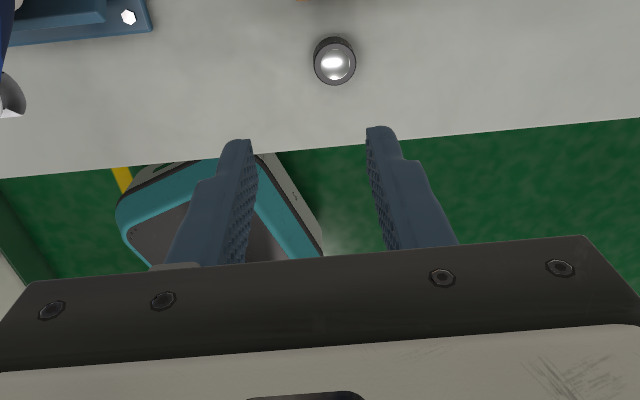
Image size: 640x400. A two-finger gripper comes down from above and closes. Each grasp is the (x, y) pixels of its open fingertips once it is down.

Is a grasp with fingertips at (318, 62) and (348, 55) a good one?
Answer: No

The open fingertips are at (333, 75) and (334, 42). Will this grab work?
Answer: No

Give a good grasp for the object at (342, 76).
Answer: [[299, 67], [368, 50]]

